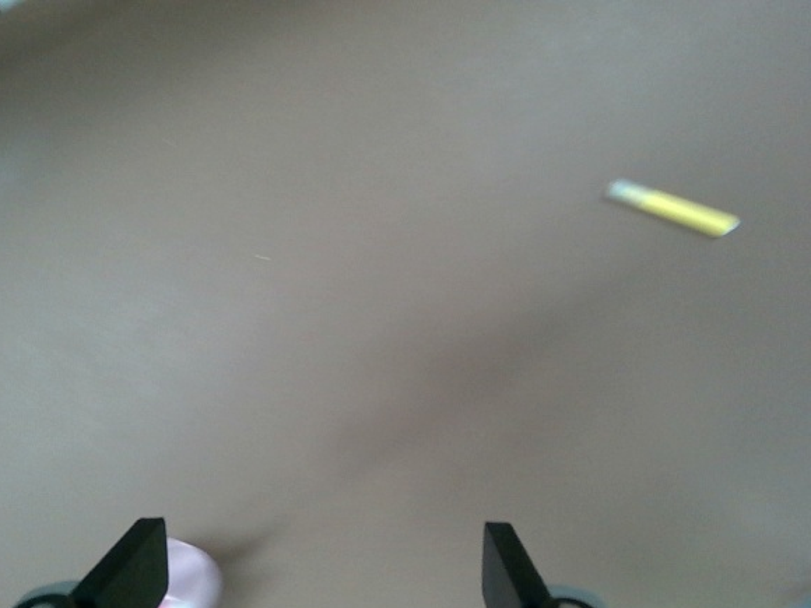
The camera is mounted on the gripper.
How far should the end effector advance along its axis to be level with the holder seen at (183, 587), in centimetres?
31.9 cm along the approach axis.
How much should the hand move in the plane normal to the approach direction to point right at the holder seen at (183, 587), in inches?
Move the gripper 6.2 in to the left and 8.4 in down.
